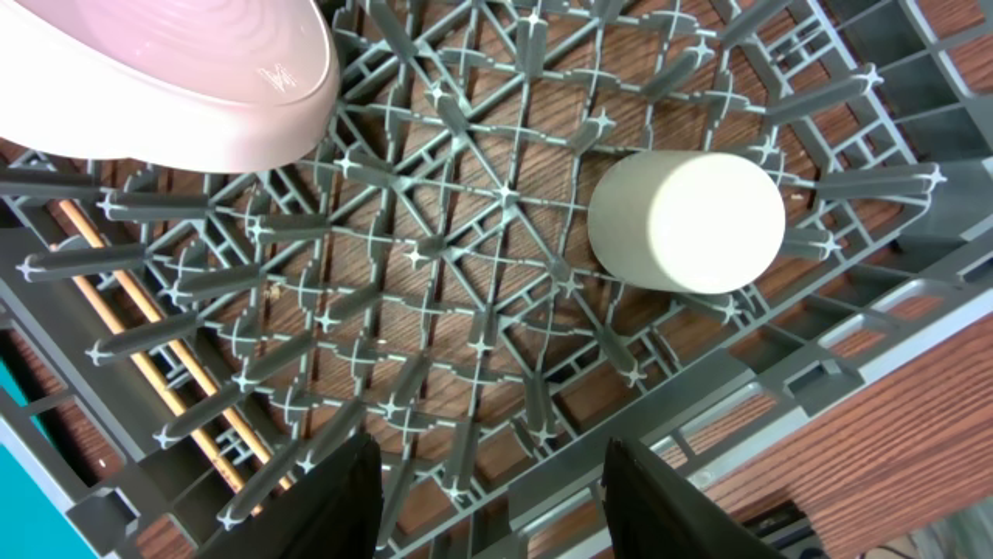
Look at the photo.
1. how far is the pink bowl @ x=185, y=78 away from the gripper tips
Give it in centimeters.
The gap is 16.8 cm.
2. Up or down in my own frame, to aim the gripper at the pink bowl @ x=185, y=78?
Move the gripper up.
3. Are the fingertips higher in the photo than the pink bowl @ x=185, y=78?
No.
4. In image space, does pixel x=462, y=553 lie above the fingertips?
No.
